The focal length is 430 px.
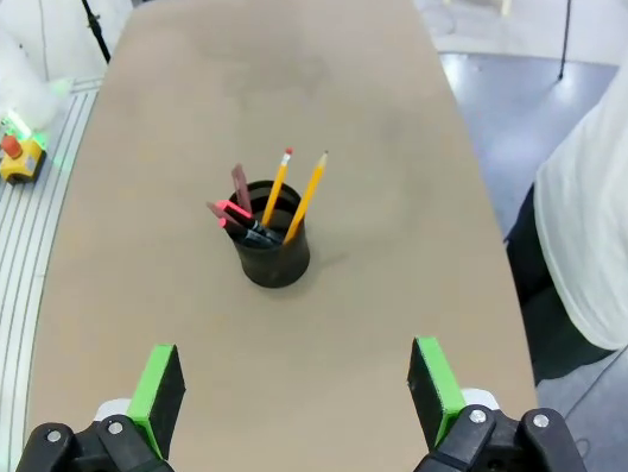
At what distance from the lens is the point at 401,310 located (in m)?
0.475

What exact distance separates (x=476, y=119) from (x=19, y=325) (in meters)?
1.927

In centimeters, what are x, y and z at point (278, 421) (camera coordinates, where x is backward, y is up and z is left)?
(-42.2, -19.4, 3.5)

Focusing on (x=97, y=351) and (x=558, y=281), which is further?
(x=558, y=281)

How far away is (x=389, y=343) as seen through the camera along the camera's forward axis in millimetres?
458

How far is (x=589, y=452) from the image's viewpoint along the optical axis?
3.751ft

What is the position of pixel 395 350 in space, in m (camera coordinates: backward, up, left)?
(-0.455, -0.124, -0.090)

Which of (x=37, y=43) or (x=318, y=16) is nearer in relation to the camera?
(x=318, y=16)

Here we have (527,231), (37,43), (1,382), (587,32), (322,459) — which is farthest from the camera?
(587,32)

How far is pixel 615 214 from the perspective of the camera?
45.1 cm

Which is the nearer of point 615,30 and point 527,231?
point 527,231

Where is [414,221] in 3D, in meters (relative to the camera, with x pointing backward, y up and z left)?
(-0.530, 0.018, -0.126)

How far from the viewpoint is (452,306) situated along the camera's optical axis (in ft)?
1.557

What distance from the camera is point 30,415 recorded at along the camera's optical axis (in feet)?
1.375

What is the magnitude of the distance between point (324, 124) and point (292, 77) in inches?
4.60

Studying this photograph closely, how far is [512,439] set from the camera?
0.093 metres

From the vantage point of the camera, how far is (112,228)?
0.542m

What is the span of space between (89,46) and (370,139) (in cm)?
189.8

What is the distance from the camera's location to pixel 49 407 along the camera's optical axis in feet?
1.396

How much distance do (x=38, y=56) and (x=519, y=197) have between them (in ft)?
6.811

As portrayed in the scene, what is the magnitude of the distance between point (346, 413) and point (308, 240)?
0.208m

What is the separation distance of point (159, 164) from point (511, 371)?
0.535 m

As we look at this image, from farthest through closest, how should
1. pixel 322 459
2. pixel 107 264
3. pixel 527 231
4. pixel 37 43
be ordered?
pixel 37 43 → pixel 527 231 → pixel 107 264 → pixel 322 459
